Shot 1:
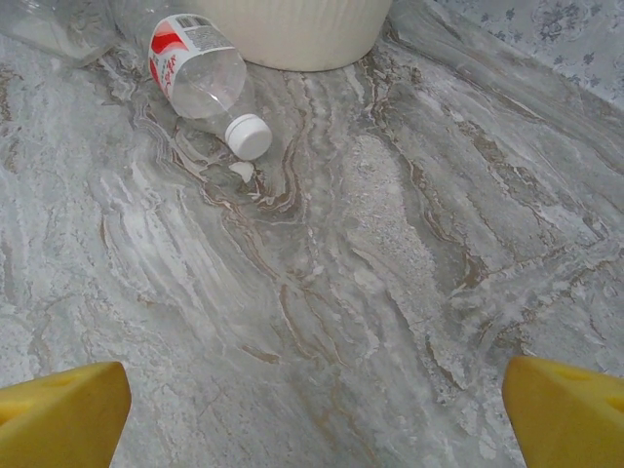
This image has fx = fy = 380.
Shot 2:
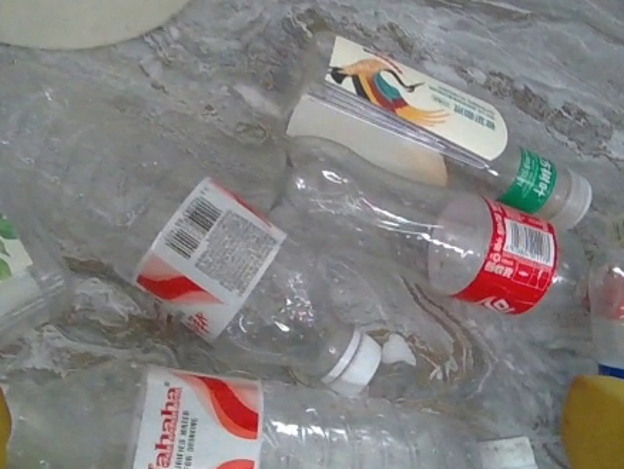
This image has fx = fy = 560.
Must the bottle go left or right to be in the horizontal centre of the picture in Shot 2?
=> Left.
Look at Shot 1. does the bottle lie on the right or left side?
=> Left.
